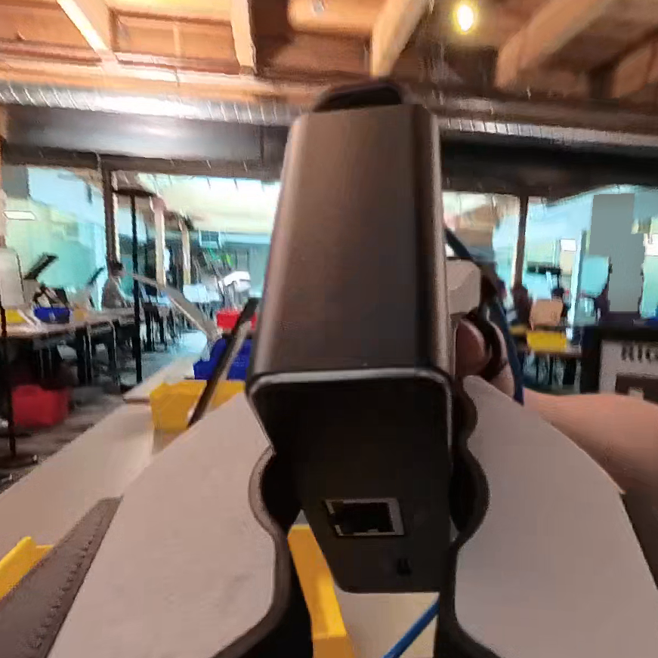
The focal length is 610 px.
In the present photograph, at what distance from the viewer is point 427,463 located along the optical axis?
0.097m

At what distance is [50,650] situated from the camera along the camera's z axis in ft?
0.223

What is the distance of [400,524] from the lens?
10.7cm

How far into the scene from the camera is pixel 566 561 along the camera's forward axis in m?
0.074

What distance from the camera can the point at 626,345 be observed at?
80.2 cm

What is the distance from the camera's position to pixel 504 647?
0.207ft

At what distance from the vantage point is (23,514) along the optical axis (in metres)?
1.002
